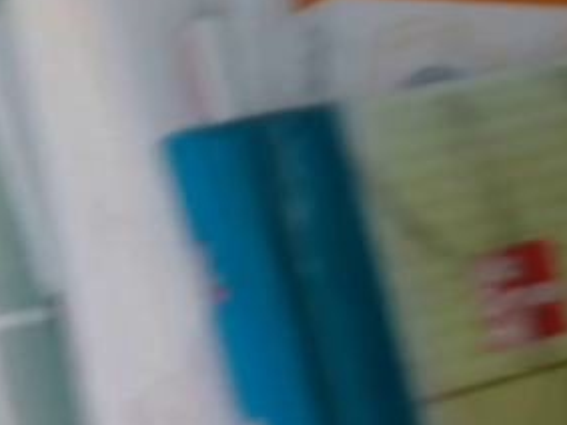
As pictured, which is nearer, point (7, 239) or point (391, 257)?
point (391, 257)

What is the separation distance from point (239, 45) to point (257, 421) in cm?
5.6

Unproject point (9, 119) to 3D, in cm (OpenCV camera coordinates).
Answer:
(-4.8, -1.6, 20.9)

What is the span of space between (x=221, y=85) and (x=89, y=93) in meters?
0.019

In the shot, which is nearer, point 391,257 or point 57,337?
point 391,257

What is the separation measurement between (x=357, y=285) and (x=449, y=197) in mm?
16

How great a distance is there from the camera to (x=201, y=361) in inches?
7.04

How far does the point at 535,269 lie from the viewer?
0.151m

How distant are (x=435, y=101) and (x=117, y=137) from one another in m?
0.051

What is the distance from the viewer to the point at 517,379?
0.492 feet

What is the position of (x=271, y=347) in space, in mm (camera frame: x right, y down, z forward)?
(-1, 16, 144)

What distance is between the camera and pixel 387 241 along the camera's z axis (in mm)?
145

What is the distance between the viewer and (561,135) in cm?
15.2

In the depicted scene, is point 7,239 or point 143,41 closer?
point 143,41

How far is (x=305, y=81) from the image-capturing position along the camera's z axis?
0.170 meters

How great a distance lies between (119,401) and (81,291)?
17 millimetres

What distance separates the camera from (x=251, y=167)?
142 mm

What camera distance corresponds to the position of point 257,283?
0.469 ft

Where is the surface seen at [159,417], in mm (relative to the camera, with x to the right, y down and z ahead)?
(-18, 30, 178)

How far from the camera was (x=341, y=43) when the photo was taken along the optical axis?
16.9cm

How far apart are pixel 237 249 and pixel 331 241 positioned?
0.037 feet
